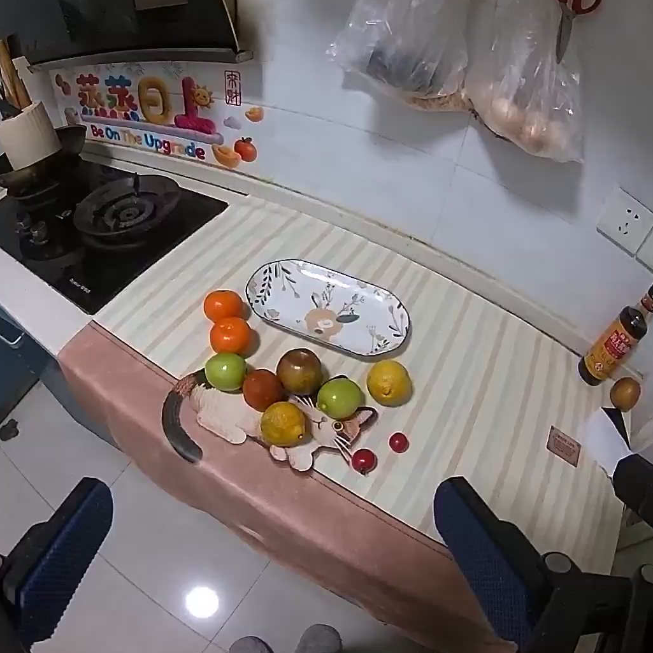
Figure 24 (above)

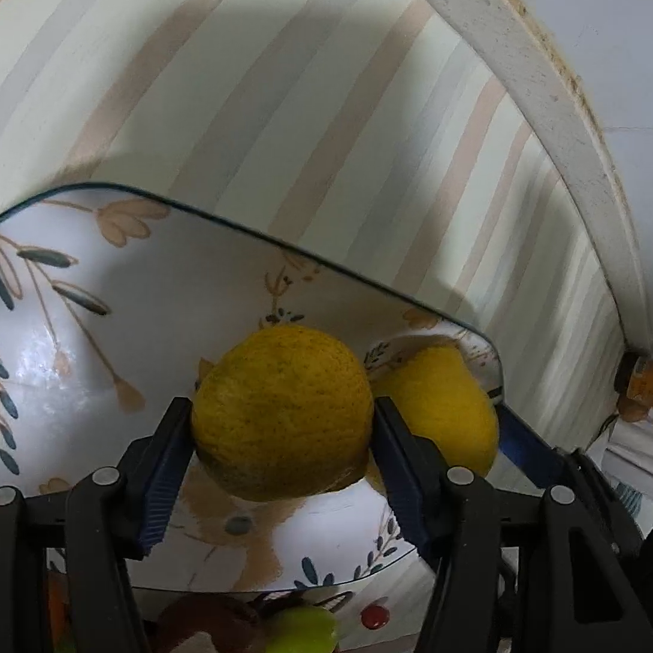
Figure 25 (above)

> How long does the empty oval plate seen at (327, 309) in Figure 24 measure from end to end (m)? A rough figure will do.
0.29
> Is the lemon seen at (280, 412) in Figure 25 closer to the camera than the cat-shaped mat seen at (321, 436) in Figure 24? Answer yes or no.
yes
